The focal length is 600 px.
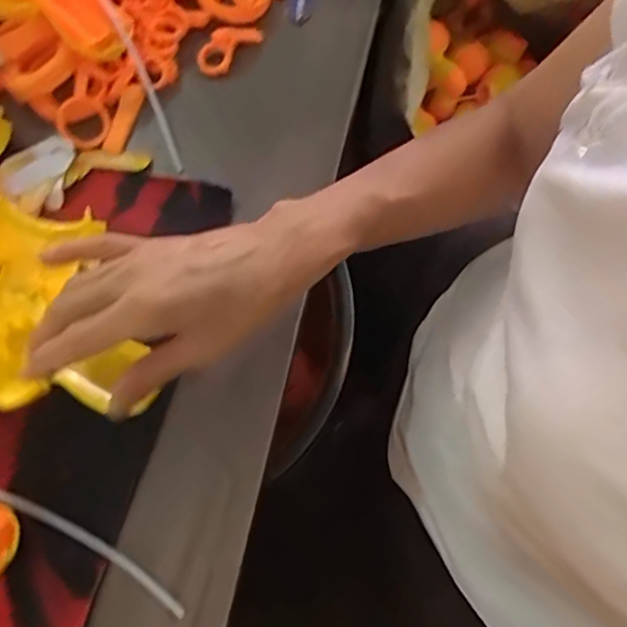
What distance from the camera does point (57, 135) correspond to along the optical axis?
42.0cm

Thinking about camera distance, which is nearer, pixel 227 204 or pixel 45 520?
pixel 45 520

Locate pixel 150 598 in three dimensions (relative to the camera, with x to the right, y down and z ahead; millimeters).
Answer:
(-89, 156, 328)

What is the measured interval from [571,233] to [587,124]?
0.185 feet

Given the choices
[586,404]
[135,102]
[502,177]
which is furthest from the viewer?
[135,102]

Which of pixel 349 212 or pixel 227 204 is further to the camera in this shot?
pixel 227 204

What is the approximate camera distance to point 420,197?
0.355 metres

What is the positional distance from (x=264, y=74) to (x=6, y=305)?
245 millimetres

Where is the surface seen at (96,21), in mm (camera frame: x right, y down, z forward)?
(-158, -212, 435)

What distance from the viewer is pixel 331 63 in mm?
447

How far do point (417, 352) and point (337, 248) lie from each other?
15.9 cm

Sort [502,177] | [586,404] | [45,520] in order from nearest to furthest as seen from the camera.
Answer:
1. [586,404]
2. [45,520]
3. [502,177]

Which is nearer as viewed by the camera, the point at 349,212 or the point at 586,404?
the point at 586,404

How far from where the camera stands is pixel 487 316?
378mm

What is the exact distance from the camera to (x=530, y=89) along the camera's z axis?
0.371 m

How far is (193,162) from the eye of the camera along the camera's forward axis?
0.419 m

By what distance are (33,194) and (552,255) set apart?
13.24 inches

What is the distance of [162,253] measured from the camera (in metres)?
0.309

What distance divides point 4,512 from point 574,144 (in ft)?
1.150

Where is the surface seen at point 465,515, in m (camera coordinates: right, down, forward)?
(0.090, 0.120, 0.355)

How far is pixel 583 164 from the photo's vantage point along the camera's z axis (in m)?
0.265

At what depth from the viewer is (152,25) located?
44.7 cm

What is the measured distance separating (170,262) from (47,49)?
245 mm
